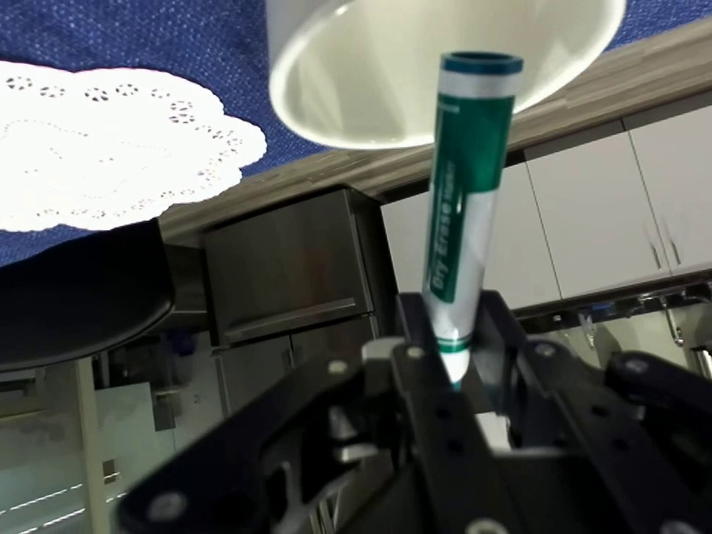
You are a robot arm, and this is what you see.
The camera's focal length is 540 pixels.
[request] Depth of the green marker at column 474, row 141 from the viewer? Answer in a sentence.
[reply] The green marker at column 474, row 141 sits about 5.0 in away.
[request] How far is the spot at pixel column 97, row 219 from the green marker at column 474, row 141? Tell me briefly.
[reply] roughly 16.7 in
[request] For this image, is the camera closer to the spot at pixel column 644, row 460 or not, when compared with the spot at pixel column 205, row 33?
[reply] yes
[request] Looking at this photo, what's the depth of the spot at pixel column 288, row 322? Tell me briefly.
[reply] Looks like 124.7 in.
